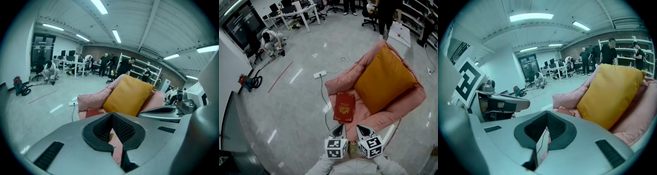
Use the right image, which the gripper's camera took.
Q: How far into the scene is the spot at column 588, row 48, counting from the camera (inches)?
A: About 90.5 in.
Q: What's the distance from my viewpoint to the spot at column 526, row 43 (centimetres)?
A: It's about 250.9 cm away.
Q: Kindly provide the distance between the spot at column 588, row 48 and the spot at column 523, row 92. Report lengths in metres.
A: ~4.528 m
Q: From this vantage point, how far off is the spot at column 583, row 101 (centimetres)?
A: It's about 39.4 cm away.
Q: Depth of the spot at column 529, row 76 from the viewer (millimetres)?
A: The spot at column 529, row 76 sits about 3213 mm away.
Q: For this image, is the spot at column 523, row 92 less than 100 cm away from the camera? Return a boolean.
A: False
